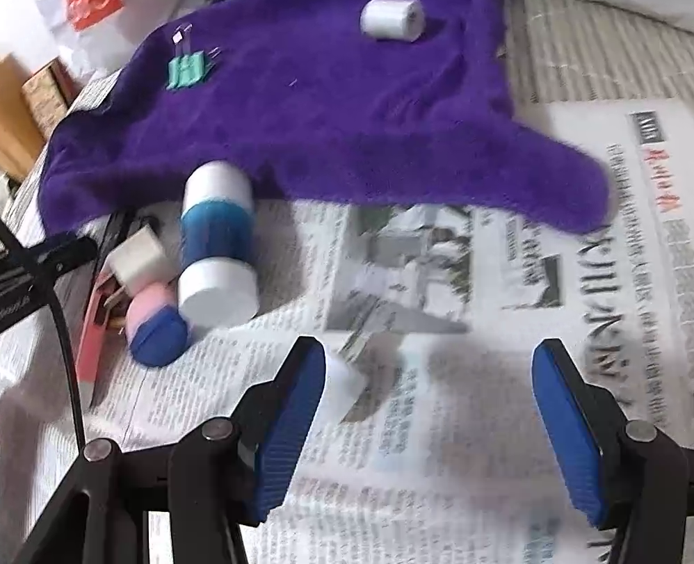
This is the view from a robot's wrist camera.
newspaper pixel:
x=628, y=196
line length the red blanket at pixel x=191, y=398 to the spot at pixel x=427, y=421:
no red blanket in this image
